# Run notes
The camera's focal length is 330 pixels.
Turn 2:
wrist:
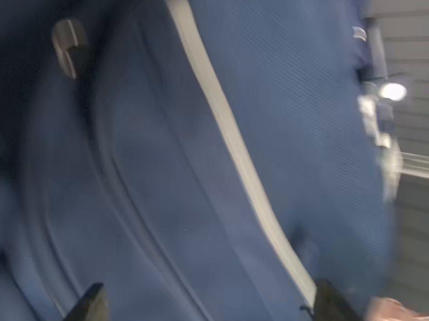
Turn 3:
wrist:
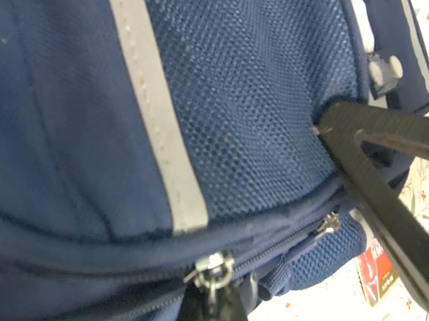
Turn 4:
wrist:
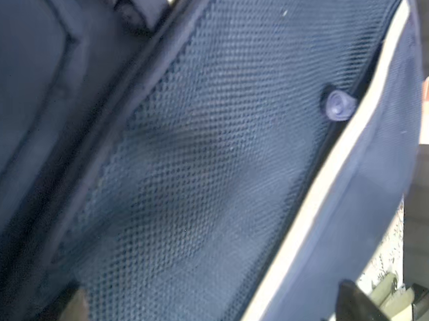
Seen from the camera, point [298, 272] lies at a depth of 169 mm.
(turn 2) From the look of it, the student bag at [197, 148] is 135 mm from the camera.
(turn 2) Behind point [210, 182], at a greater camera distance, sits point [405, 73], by 511 mm.
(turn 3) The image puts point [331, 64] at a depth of 125 mm.
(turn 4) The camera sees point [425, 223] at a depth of 660 mm.
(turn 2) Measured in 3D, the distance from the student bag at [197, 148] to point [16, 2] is 104 mm.
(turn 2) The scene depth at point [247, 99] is 146 mm.
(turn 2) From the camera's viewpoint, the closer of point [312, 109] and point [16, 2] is point [16, 2].
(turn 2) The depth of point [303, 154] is 179 mm.
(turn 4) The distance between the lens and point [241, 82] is 113 mm.
